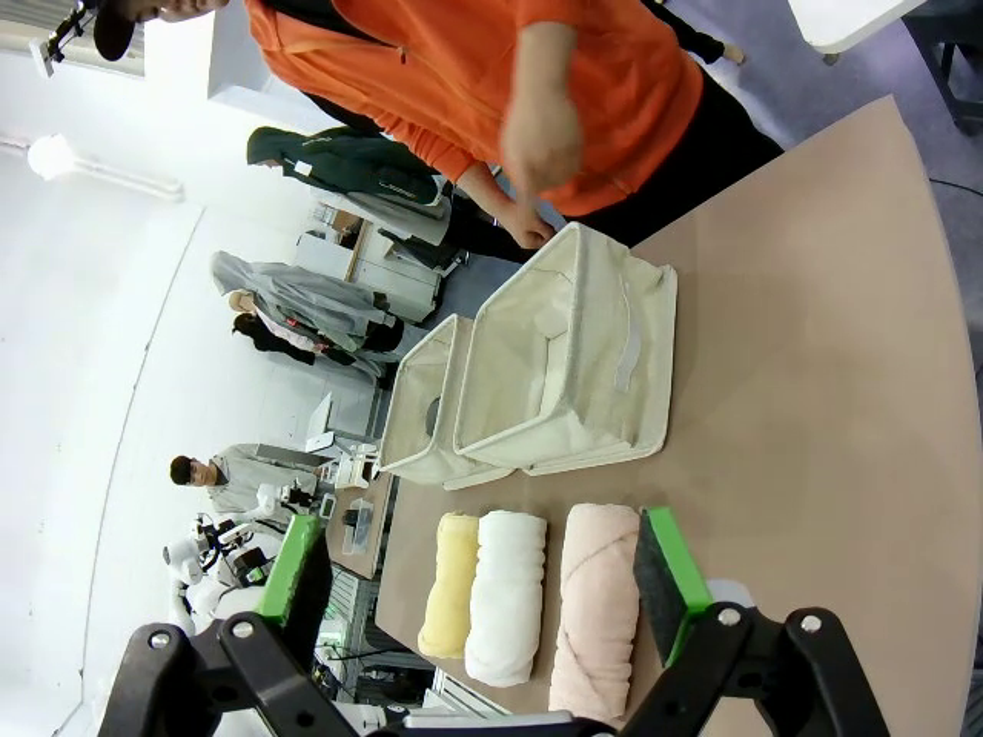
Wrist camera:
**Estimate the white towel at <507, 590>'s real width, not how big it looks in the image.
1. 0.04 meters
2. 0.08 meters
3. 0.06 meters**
2

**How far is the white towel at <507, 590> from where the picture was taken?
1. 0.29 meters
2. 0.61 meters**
2

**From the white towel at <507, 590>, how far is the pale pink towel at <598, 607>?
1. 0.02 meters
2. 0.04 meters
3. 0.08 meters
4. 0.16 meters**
4

